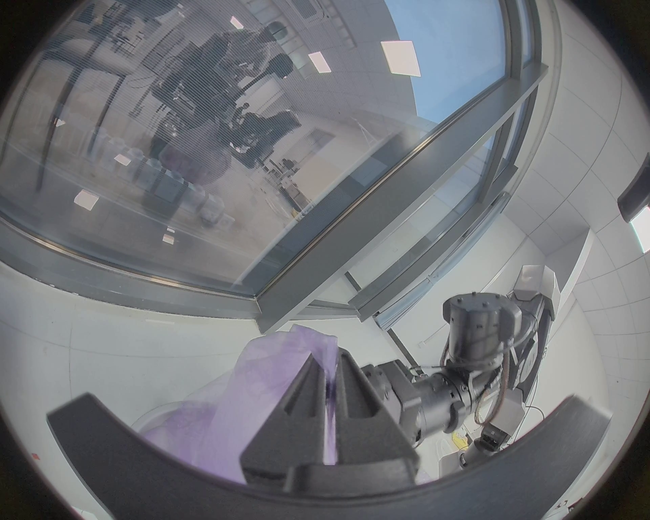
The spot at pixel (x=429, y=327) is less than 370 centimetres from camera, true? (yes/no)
Yes.
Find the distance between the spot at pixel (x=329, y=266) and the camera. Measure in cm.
I'd say 62.6 centimetres.
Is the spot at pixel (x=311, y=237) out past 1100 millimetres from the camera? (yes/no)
No.
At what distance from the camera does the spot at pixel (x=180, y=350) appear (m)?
Depth: 0.392 metres.
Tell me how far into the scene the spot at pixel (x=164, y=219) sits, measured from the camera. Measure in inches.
Roughly 12.5 inches.
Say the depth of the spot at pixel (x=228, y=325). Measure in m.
About 0.603 metres.
